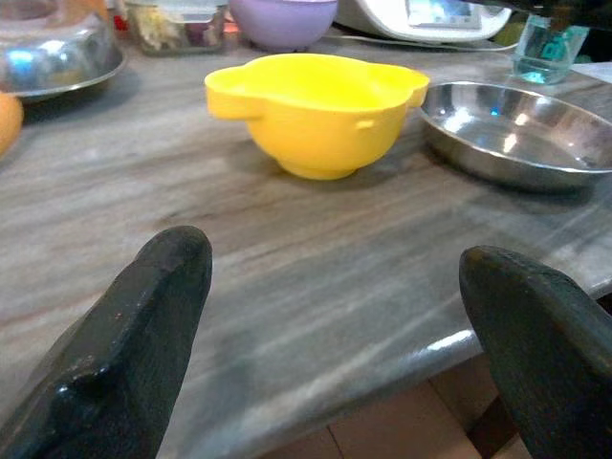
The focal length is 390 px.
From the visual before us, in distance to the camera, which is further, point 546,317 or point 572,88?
point 572,88

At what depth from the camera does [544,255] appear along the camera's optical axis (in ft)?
0.705

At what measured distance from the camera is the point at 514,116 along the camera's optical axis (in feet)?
1.066

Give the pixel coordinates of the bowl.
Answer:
[321,110]

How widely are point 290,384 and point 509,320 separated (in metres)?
0.089

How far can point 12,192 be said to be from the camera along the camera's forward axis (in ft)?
0.705

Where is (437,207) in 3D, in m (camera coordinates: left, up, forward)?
(-0.081, 0.013, 0.243)

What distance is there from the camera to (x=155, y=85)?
0.361 m

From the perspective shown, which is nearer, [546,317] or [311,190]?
[546,317]

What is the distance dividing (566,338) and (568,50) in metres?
0.540

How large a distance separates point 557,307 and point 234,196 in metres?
0.189

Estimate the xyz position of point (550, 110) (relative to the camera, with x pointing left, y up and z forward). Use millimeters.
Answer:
(-197, 96, 314)

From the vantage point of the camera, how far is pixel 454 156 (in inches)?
10.46

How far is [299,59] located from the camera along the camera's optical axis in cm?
27.5

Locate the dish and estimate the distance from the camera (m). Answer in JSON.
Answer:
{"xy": [520, 129], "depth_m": 0.320}

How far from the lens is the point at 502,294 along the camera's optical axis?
0.272 ft

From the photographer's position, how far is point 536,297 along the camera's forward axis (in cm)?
7.2

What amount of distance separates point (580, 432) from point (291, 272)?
13.7 centimetres

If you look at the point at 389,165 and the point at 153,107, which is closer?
the point at 389,165
